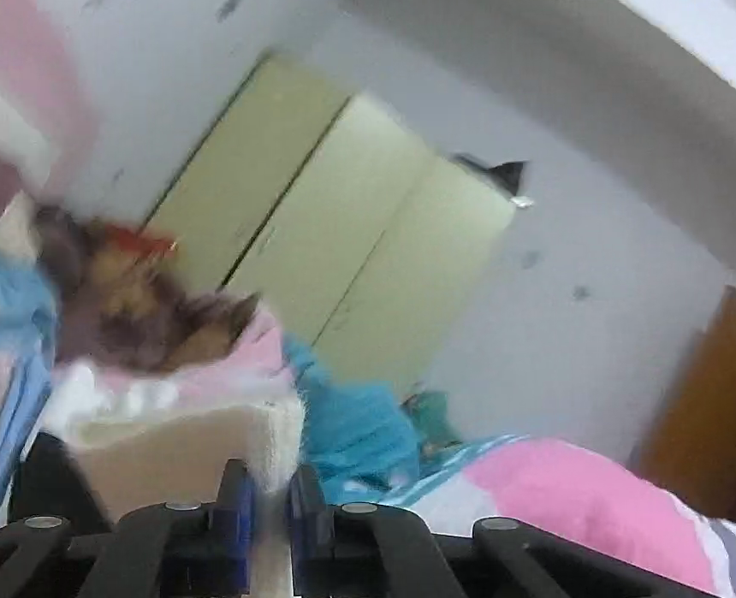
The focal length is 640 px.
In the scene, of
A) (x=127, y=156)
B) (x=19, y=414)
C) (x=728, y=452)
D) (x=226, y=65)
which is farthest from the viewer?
(x=728, y=452)

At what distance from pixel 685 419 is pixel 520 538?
2.518 metres

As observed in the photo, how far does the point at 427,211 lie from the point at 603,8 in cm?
97.6

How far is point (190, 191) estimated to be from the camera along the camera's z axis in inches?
83.43

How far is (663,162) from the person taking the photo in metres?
2.626

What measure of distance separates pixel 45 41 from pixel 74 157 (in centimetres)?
32.1

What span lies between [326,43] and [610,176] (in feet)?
4.467

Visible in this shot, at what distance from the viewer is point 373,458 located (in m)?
0.954

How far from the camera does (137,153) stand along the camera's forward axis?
5.903 feet

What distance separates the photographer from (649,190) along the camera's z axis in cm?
263.8

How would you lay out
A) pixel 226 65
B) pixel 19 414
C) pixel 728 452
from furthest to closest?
pixel 728 452, pixel 226 65, pixel 19 414

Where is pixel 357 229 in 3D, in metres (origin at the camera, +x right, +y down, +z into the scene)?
(-0.033, -0.228, 2.122)

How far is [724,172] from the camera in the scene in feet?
8.200

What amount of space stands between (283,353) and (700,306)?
224.9 cm

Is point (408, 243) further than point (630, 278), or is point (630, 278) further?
point (630, 278)

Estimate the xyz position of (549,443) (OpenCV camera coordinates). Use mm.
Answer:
(291, 224, 979)

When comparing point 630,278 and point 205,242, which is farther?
point 630,278

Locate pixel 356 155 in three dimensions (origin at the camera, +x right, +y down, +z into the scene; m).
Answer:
(-0.032, -0.481, 2.129)

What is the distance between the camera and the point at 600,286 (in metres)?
2.591

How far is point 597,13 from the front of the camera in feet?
6.668

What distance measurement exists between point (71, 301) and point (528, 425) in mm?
1992

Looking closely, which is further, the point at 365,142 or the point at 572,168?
the point at 572,168

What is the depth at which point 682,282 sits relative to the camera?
2.587 meters
